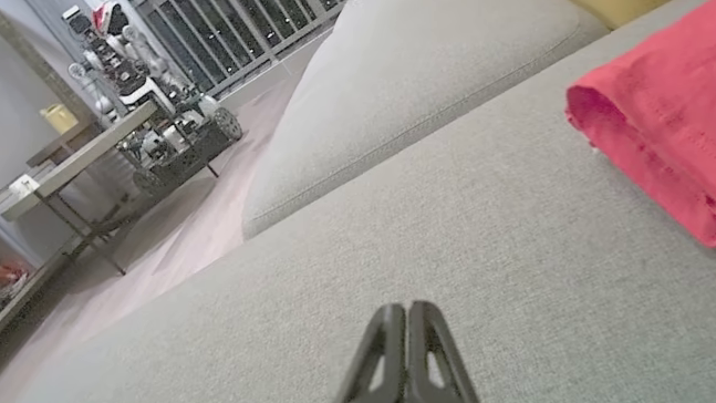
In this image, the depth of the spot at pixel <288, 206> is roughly 735 mm.
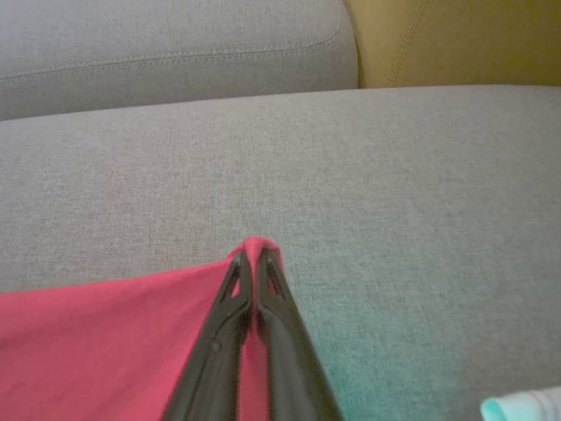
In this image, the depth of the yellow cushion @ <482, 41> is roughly 338 mm.
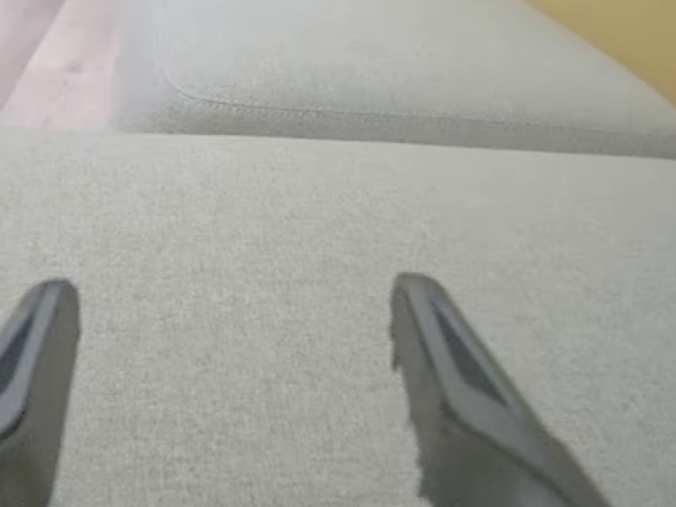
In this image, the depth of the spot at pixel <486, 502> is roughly 80 mm.
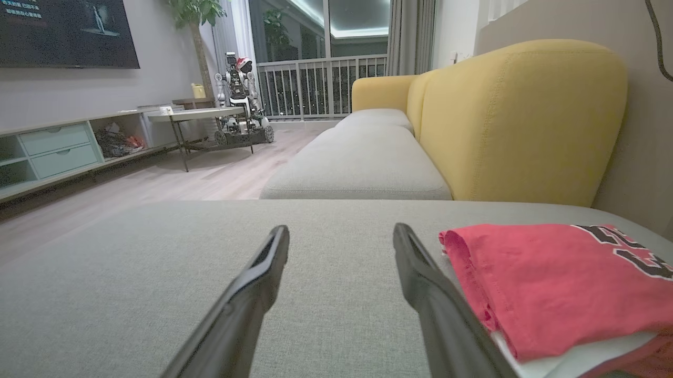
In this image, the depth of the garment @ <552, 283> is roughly 221 mm.
